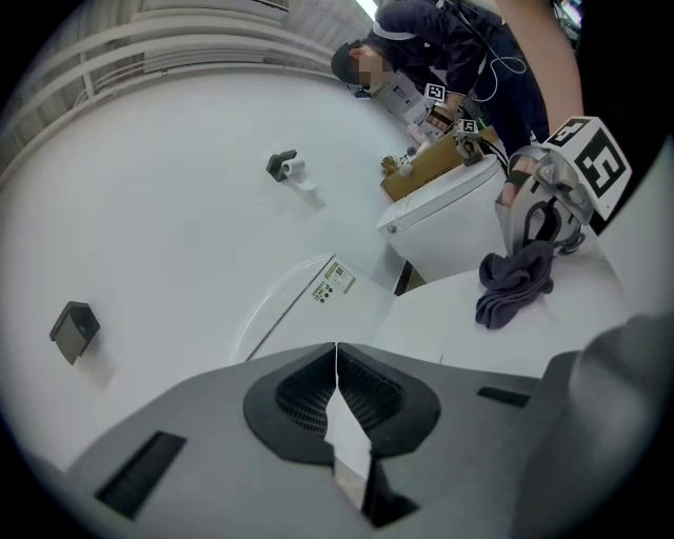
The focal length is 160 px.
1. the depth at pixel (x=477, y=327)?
18 cm
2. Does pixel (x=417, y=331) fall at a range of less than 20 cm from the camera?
no
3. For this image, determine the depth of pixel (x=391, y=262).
106 cm
